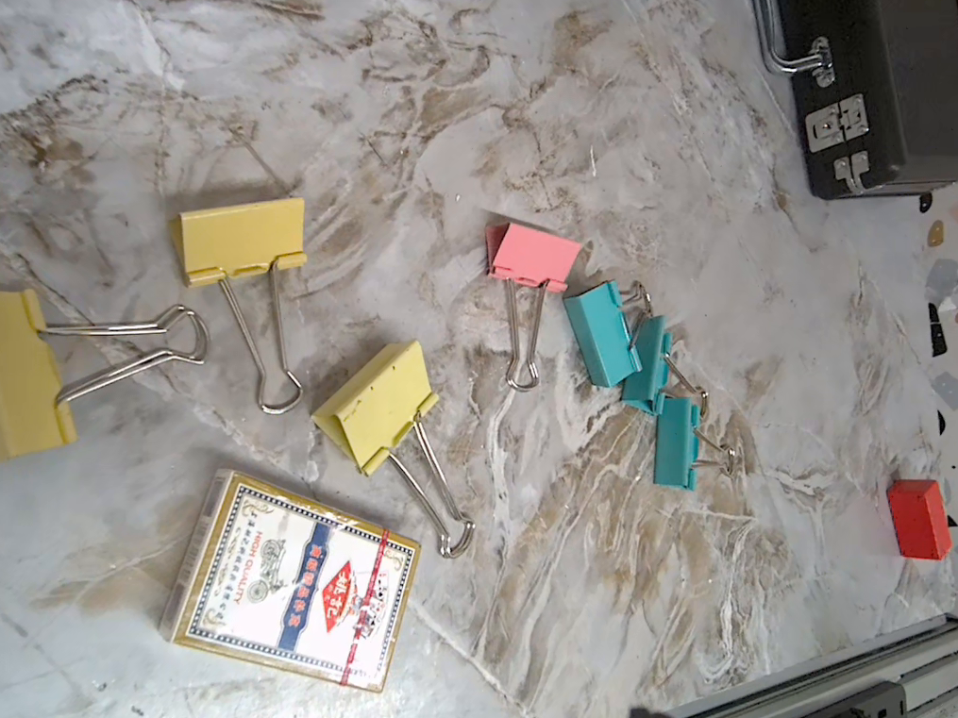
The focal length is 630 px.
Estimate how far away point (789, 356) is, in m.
0.481
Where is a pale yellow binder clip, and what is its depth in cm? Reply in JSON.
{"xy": [378, 408], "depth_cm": 26.7}
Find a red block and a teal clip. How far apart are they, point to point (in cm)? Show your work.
Red block: pixel (919, 514), depth ~ 53.9 cm
Teal clip: pixel (592, 309), depth ~ 34.0 cm
Gap in the image plane ~ 36.3 cm
Depth gap = 53.9 - 34.0 = 19.9 cm
Straight-line distance = sqrt(gap in the image plane**2 + depth gap**2) = sqrt(36.3**2 + 19.9**2) = 41.4 cm
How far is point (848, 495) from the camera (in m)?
0.515
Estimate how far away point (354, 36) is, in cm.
29.4
